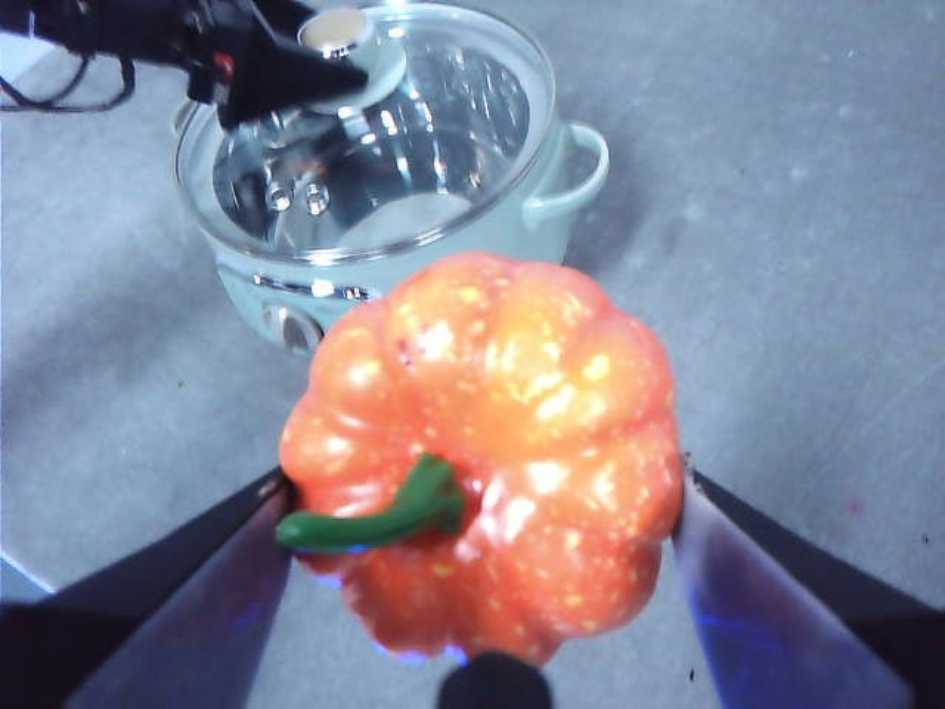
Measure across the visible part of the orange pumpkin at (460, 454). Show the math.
Real size ≈ 6.7 cm
Edge pixels: (281, 439), (682, 473)
Size in pixels = √((682 - 281)² + (473 - 439)²) = 402 px
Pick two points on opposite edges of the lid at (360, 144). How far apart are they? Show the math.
Real size ≈ 23.1 cm
Edge pixels: (233, 245), (509, 26)
Size in pixels = √((509 - 233)² + (245 - 26)²) = 352 px
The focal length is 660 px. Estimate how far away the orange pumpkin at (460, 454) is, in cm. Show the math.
Distance from the camera = focal length × real size / size in pixels = 660 × 6.7 / 402 = 11.0 cm
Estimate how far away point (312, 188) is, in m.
0.529
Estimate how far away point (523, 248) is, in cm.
40.6
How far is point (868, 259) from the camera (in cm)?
47.2
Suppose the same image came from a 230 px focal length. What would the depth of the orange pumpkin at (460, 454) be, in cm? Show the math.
Distance from the camera = focal length × real size / size in pixels = 230 × 6.7 / 402 = 3.8 cm
